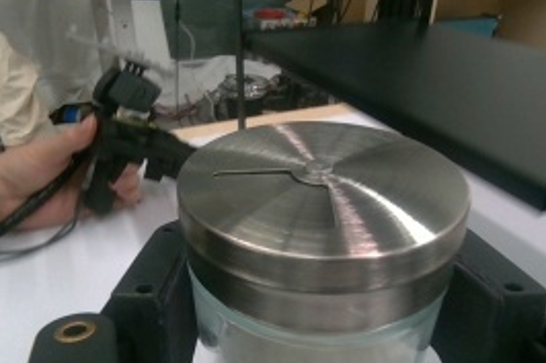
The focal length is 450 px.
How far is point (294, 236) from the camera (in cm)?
7.0
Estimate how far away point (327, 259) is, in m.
0.067
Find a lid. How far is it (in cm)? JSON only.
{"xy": [325, 204], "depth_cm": 7.8}
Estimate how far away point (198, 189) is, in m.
0.082
